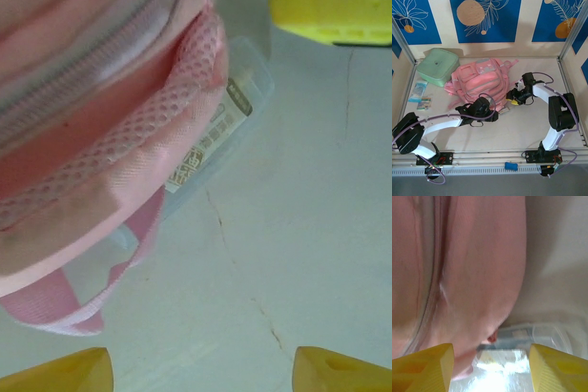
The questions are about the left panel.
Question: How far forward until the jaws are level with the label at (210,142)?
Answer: Roughly 0.126 metres ahead of the tips.

